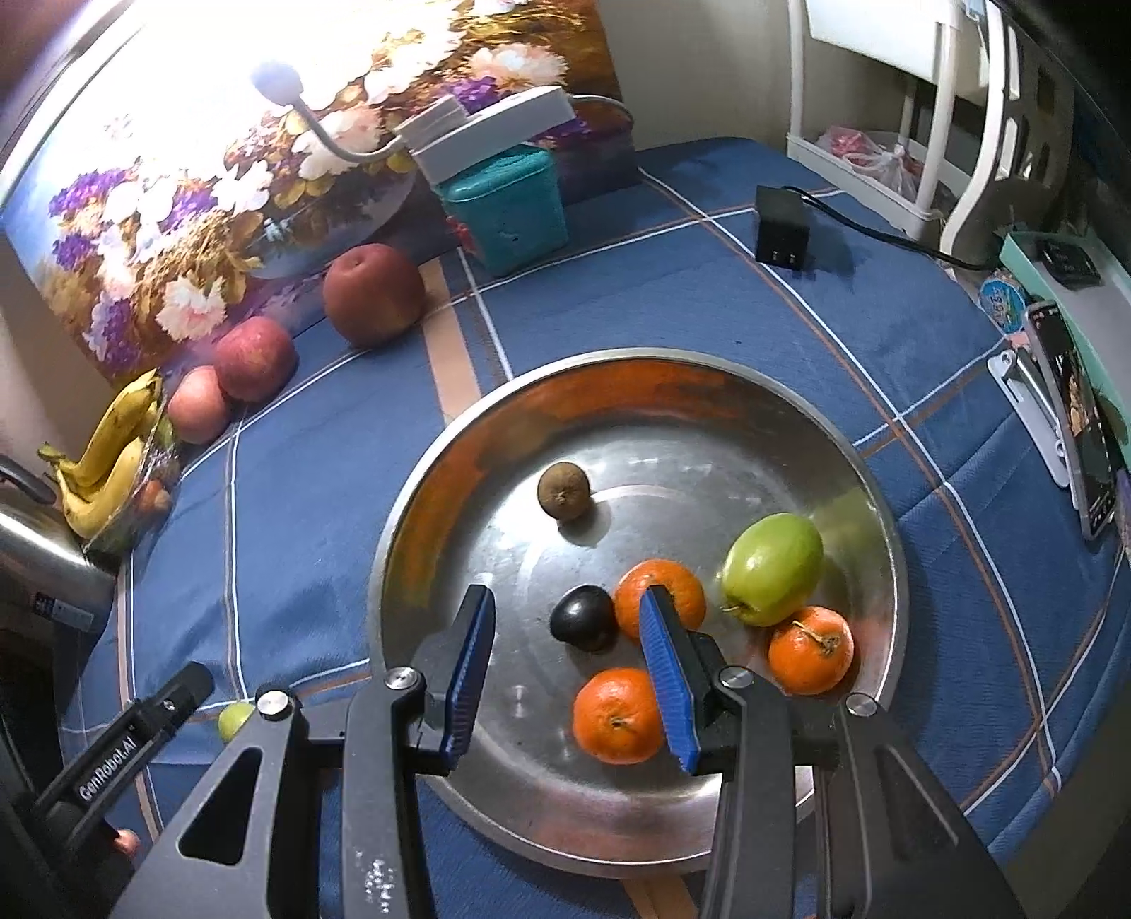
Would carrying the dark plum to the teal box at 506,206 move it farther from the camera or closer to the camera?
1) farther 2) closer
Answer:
1)
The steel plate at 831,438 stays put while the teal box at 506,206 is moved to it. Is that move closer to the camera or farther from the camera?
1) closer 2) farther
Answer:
1)
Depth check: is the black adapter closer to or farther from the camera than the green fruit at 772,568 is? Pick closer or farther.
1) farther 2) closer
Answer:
1)
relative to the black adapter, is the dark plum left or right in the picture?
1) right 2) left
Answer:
2)
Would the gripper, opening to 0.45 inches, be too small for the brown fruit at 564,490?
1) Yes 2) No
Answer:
1)
